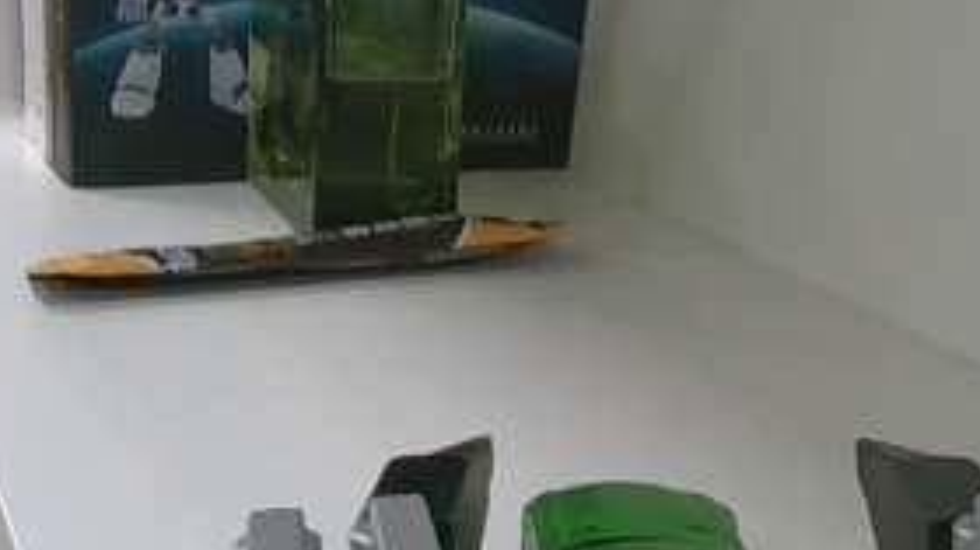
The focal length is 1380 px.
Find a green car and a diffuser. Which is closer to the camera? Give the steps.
Green car: pixel (638, 541), depth ≈ 22.6 cm
Diffuser: pixel (355, 71), depth ≈ 41.0 cm
Depths: 22.6 < 41.0
Closer: green car
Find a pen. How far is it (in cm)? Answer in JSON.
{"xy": [288, 253], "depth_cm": 39.2}
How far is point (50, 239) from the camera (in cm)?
41.6
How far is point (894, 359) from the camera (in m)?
0.368
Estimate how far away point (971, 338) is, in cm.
36.8
